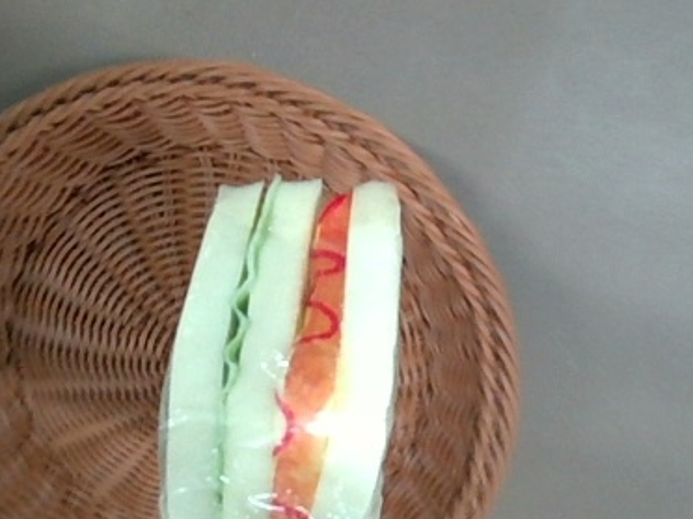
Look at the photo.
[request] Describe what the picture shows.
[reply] A sandwich in clear wrapping, with green and orange-red fillings, is in a round brown woven basket on a plain grey surface.
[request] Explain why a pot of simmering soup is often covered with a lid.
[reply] A lid traps heat and steam, so less liquid evaporates.
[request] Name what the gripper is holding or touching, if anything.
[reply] Nothing visible; no gripper in view
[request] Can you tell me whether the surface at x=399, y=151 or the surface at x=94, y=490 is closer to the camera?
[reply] surface at x=399, y=151
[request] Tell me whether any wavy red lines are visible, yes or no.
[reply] Yes, there are wavy red lines in view.
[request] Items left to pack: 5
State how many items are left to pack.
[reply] There are 5 items left to pack.
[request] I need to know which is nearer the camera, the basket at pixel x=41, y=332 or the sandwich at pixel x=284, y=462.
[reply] sandwich
